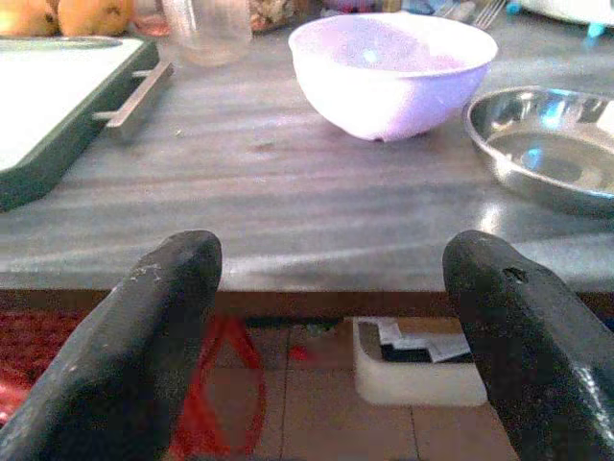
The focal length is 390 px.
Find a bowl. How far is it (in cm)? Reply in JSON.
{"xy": [387, 76], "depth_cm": 21.0}
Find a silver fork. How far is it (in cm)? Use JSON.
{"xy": [483, 21], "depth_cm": 48.7}
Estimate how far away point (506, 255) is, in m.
0.083
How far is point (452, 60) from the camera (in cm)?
28.5
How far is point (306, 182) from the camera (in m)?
0.225
